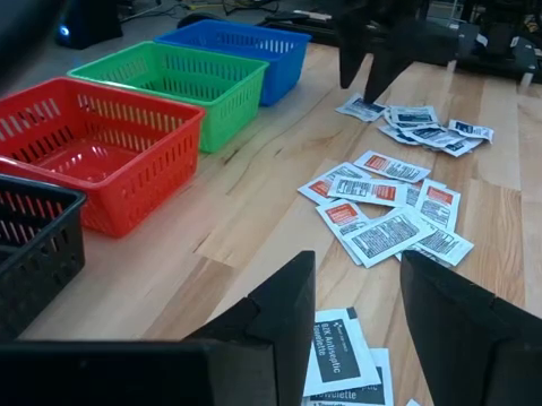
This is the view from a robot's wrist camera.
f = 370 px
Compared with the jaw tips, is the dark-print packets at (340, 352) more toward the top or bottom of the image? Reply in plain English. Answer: The dark-print packets at (340, 352) is nearer the bottom of the image than the jaw tips.
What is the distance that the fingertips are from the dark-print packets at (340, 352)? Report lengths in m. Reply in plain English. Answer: The dark-print packets at (340, 352) is located 0.105 metres from the end effector's fingertips.
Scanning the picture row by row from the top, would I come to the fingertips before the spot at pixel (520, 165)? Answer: No.
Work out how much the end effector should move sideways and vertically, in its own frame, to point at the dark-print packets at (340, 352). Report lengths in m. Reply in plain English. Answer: The alignment correction needed for the dark-print packets at (340, 352) in the gripper's frame is 0.003 metres left and 0.085 metres down.
